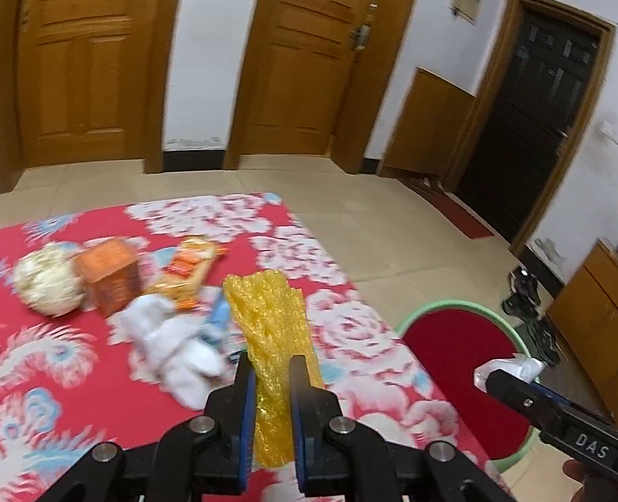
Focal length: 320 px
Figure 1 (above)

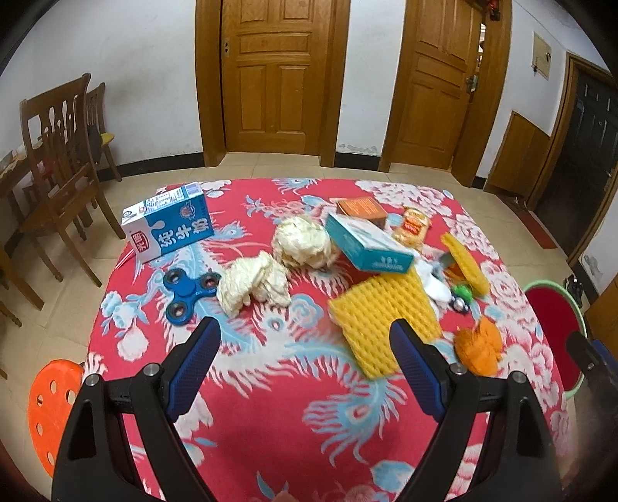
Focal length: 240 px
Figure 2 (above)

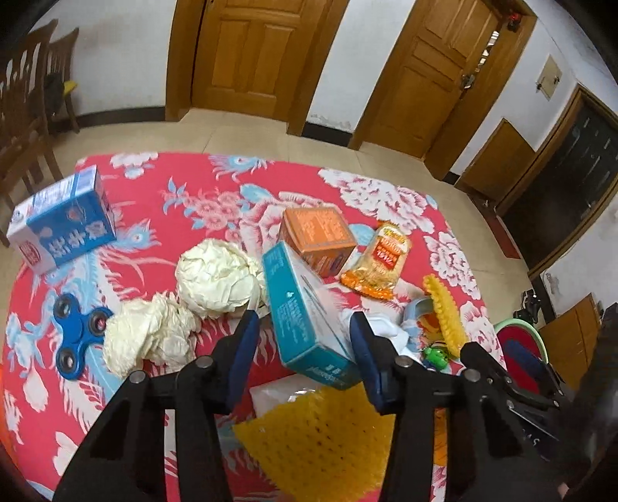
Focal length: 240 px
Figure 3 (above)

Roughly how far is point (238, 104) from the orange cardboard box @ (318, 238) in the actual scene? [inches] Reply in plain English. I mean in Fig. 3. Measured point to point, point (238, 104) and the orange cardboard box @ (318, 238) are 69.3 inches apart.
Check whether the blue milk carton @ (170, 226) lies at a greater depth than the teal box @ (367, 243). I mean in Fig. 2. yes
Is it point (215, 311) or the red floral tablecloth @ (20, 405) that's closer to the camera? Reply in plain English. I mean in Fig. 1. Of point (215, 311) and the red floral tablecloth @ (20, 405), the camera is closer to the red floral tablecloth @ (20, 405).
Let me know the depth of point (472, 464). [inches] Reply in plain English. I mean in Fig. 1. The distance from the camera to point (472, 464) is 2.3 inches.
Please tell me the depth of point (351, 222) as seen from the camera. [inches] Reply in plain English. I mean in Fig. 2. Point (351, 222) is at a depth of 8.7 inches.
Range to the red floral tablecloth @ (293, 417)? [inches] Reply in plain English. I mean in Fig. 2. As far as I can tell, the red floral tablecloth @ (293, 417) is 6.0 inches from the camera.
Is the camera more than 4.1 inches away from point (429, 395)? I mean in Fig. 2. no
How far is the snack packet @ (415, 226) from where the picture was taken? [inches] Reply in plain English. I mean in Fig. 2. The snack packet @ (415, 226) has a depth from the camera of 11.6 inches.
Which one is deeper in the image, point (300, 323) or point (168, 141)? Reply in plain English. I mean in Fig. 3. Between point (168, 141) and point (300, 323), the object deeper in the scene is point (168, 141).
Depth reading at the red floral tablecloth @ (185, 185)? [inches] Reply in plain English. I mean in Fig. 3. From where the picture was taken, the red floral tablecloth @ (185, 185) is about 9.0 inches away.
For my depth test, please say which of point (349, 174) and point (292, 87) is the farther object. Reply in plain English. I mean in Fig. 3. Depth comparison of point (349, 174) and point (292, 87): the farther is point (292, 87).
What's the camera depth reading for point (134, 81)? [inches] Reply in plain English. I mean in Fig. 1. The scene depth at point (134, 81) is 53.1 inches.
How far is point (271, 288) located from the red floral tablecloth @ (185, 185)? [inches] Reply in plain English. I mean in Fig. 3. Measured in 3D, the distance from point (271, 288) to the red floral tablecloth @ (185, 185) is 7.3 inches.
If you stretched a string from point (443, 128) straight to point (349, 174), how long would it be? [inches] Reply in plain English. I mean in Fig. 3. The estimated distance from point (349, 174) to point (443, 128) is 81.9 inches.
